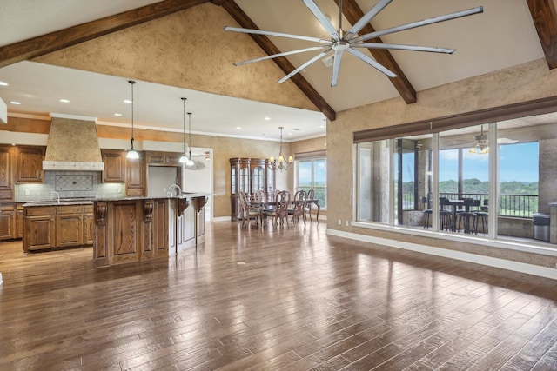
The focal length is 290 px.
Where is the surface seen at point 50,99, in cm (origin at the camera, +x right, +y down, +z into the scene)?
(-464, -176, 583)

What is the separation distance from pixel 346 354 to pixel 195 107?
5940 mm

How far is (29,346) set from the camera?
233 cm

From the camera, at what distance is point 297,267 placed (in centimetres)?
450

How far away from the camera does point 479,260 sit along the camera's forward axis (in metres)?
4.76

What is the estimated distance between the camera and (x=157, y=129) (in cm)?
907

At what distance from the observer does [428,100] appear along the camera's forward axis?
5387 millimetres

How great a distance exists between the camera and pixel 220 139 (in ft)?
33.8

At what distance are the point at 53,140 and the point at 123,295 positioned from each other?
5.29 meters

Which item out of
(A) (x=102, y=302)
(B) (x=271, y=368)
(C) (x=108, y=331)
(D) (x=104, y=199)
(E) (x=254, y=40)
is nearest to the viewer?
(B) (x=271, y=368)

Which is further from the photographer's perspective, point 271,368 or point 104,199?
point 104,199

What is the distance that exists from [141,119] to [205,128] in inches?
78.3

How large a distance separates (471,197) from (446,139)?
1.17 meters

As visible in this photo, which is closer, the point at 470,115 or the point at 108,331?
the point at 108,331

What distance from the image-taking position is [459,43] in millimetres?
4328

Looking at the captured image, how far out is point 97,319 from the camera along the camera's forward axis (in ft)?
9.18

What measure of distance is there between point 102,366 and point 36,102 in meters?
6.32

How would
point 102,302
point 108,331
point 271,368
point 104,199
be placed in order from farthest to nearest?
1. point 104,199
2. point 102,302
3. point 108,331
4. point 271,368

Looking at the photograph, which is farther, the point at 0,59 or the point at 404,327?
the point at 0,59

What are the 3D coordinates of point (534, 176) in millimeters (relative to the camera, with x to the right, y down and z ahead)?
(4007, -136, 4477)

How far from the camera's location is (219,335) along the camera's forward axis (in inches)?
97.9

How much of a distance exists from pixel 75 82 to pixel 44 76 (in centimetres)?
40

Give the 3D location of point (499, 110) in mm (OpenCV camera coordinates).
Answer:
(3468, -1176, 4500)
